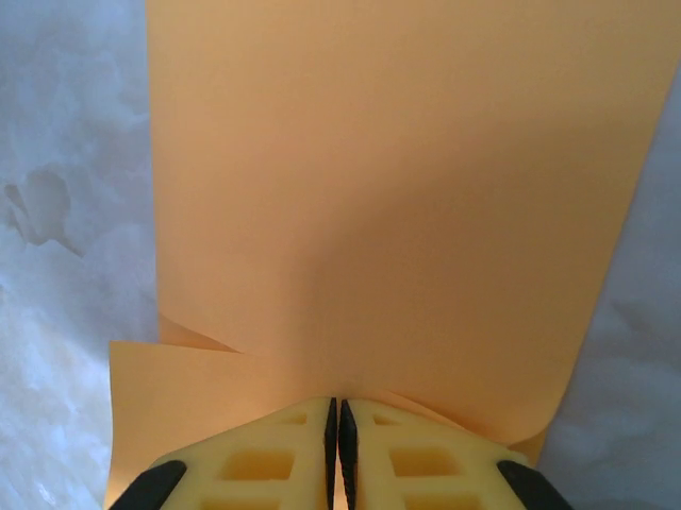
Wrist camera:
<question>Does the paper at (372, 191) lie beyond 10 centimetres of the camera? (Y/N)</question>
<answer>N</answer>
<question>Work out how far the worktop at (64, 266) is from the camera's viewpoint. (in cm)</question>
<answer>It's about 13.8 centimetres away.</answer>
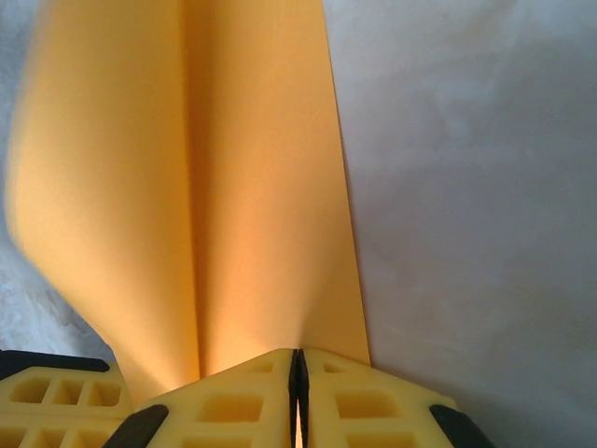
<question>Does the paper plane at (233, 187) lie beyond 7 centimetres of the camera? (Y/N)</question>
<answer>Y</answer>
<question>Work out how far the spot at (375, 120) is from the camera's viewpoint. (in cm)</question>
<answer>It's about 6.8 centimetres away.</answer>
